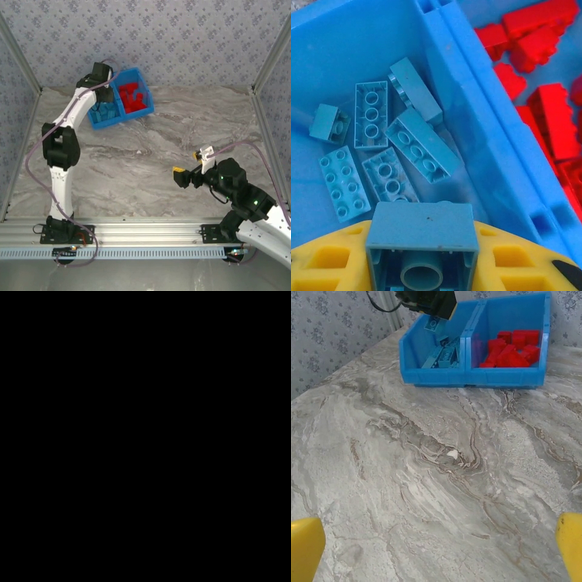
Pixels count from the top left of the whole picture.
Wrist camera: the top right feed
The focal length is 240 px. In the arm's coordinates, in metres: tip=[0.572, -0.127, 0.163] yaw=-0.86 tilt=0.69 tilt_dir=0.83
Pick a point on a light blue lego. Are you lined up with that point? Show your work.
Light blue lego: pixel (422, 233)
Spot straight below the gripper: (425, 228)
Offset right in the image ≈ 0.004 m
Offset up in the image ≈ 0.005 m (measured parallel to the ground, though from here the point appears below the landing spot)
Image right, in the arm's axes = (cos(yaw), sin(yaw)) = (cos(-0.86), sin(-0.86)) = (0.652, -0.758)
Image up, in the arm's axes = (-sin(yaw), cos(yaw)) = (0.758, 0.652)
Move = offset right × image right + offset up × image up = 0.004 × (0.652, -0.758) + 0.005 × (0.758, 0.652) = (0.006, 0.000) m
Target = tip + move = (0.572, -0.127) + (0.006, 0.000) = (0.578, -0.127) m
Distance to move = √(0.006² + 0.000²) = 0.006 m
Lined up (within 0.02 m)? 0.006 < 0.02, so yes
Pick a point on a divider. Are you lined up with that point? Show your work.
Divider: pixel (481, 121)
Spot straight below the gripper: (425, 228)
Offset right in the image ≈ 0.030 m
Offset up in the image ≈ 0.053 m
Image right, in the arm's axes = (cos(yaw), sin(yaw)) = (cos(-0.86), sin(-0.86)) = (0.652, -0.758)
Image up, in the arm's axes = (-sin(yaw), cos(yaw)) = (0.758, 0.652)
Move = offset right × image right + offset up × image up = 0.030 × (0.652, -0.758) + 0.053 × (0.758, 0.652) = (0.060, 0.012) m
Target = tip + move = (0.572, -0.127) + (0.060, 0.012) = (0.632, -0.115) m
Distance to move = √(0.060² + 0.012²) = 0.061 m
Lined up (within 0.02 m)? 0.061 ≥ 0.02, so no
